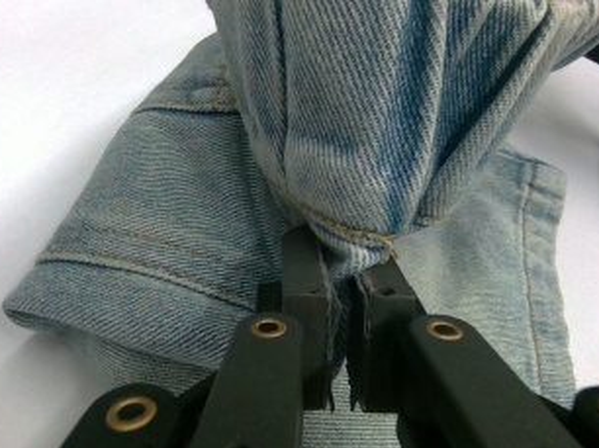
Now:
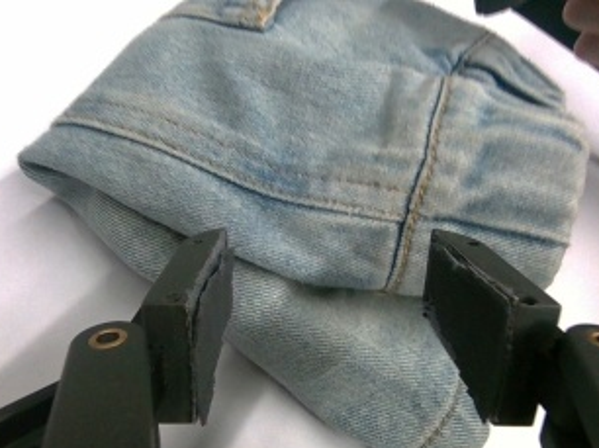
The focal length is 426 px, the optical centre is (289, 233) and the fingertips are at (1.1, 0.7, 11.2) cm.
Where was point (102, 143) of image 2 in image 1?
[92, 278]
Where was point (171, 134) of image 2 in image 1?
[173, 259]
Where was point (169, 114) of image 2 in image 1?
[168, 236]
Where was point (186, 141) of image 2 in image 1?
[191, 266]
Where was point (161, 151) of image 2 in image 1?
[163, 280]
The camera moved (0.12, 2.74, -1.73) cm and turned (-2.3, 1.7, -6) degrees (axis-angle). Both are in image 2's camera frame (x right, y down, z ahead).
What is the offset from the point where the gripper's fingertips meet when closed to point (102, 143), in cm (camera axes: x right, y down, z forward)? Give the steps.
Match in image 1: (92, 278)
Lens distortion: small
Corrected for the turn = (92, 278) rotated by (2.3, -1.7, 6) degrees = (74, 240)
Disparity in y = 240 - 143 = 97 px
Pixels from centre = 240 - 233 = 7 px
Depth = (focal length · move down - pixels from centre · move ahead) / disparity = (426 · 2.74 - 7 · (-1.73)) / 97 = (1167.24 - (-12.11)) / 97 = 1179.35 / 97 = 12.2 cm
Right of the camera = (x - centre x) · depth / focal length = (102 - 289) · 12.2 / 426 = -5.4 cm
Down from the camera = (y - centre y) · depth / focal length = (143 - 233) · 12.2 / 426 = -2.6 cm
Offset = (right, down, depth) - fingertips = (-5.4, -2.6, 12.2) - (1.1, 0.7, 11.2) = (-6.5, -3.3, 1.0) cm
Would closing now pinch that exact spot? no
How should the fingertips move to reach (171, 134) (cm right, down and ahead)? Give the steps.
Match in image 1: (173, 259)
Lens distortion: small
Corrected for the turn = (173, 259) rotated by (2.3, -1.7, 6) degrees = (158, 229)
Disparity in y = 229 - 134 = 95 px
Pixels from centre = 229 - 233 = -4 px
Depth = (focal length · move down - pixels from centre · move ahead) / disparity = (426 · 2.74 - (-4) · (-1.73)) / 95 = (1167.24 - 6.92) / 95 = 1160.32 / 95 = 12.2 cm
Right of the camera = (x - centre x) · depth / focal length = (171 - 289) · 12.2 / 426 = -3.4 cm
Down from the camera = (y - centre y) · depth / focal length = (134 - 233) · 12.2 / 426 = -2.8 cm
Offset = (right, down, depth) - fingertips = (-3.4, -2.8, 12.2) - (1.1, 0.7, 11.2) = (-4.5, -3.5, 1.0) cm
Would closing now pinch that exact spot? no
